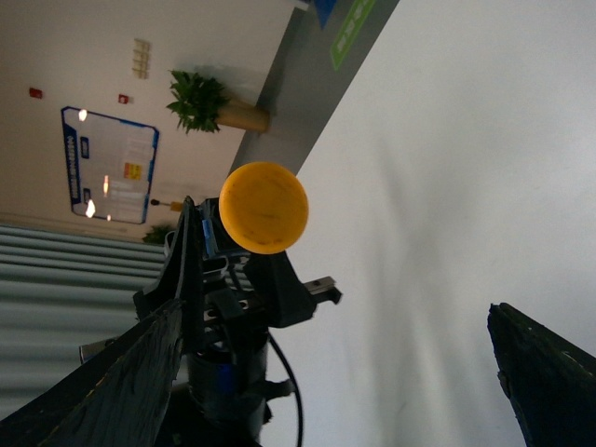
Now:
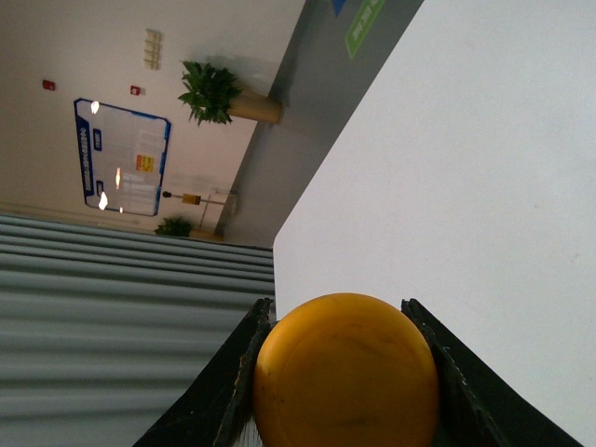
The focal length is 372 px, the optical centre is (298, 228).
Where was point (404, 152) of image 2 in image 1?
[365, 163]
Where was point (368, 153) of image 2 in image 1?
[335, 164]
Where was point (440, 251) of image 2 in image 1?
[393, 254]
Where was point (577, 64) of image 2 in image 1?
[495, 91]
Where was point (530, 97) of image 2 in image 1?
[462, 117]
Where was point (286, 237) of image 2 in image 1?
hidden
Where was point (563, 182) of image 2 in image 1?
[485, 192]
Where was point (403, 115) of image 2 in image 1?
[365, 130]
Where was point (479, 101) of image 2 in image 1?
[424, 119]
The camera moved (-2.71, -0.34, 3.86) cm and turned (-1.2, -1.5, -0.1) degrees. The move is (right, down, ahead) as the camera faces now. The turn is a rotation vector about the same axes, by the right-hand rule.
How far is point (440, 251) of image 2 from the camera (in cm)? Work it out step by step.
In image 1: (393, 254)
Lens distortion: small
Without the rotation = (393, 254) rotated by (1.2, 1.5, 0.1) degrees = (403, 247)
Disparity in x = 403 - 440 = -37 px
Pixels from centre = 403 - 298 = 105 px
Depth = (focal length * move right - pixels from centre * move ahead) / disparity = (372 * (-2.71) - 105 * 3.86) / (-37) = (-1008.12 - 405.3) / (-37) = -1413.42 / (-37) = 38.2 cm
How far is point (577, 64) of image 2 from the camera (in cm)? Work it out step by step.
In image 1: (495, 91)
Lens distortion: small
Without the rotation = (495, 91) rotated by (1.2, 1.5, 0.1) degrees = (510, 80)
Disparity in x = 510 - 577 = -67 px
Pixels from centre = 510 - 298 = 212 px
Depth = (focal length * move right - pixels from centre * move ahead) / disparity = (372 * (-2.71) - 212 * 3.86) / (-67) = (-1008.12 - 818.32) / (-67) = -1826.44 / (-67) = 27.3 cm
